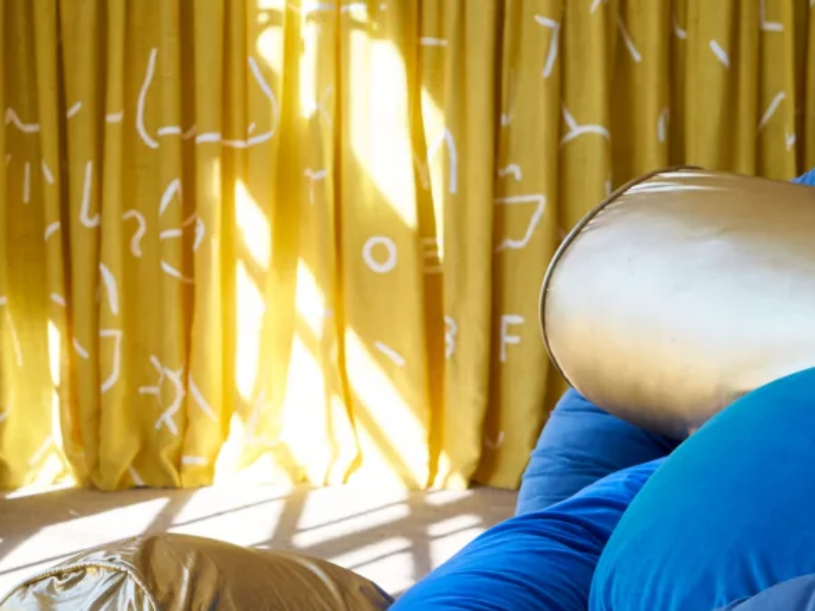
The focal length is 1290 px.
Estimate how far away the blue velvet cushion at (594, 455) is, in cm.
146.8
